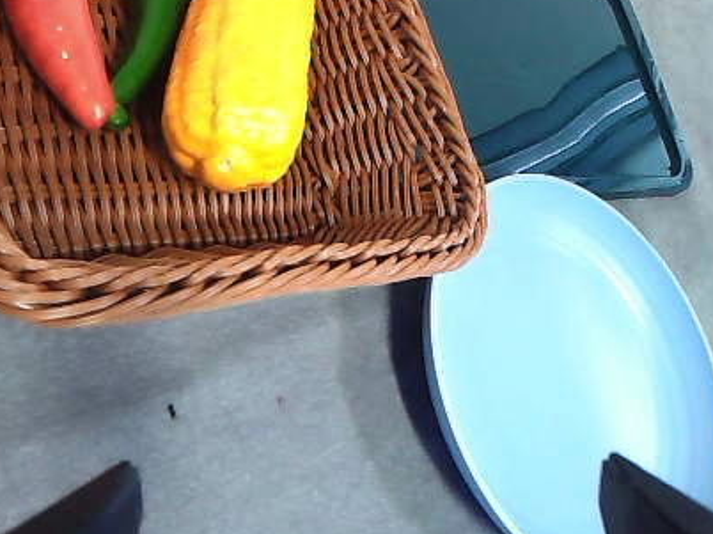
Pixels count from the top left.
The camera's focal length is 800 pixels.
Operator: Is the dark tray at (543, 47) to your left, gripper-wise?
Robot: no
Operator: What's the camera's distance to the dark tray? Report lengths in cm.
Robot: 48.9 centimeters
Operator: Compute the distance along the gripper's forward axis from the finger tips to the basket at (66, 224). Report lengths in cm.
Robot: 15.5 centimeters
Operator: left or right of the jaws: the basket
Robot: left
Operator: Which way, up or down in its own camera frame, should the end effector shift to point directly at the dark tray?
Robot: up
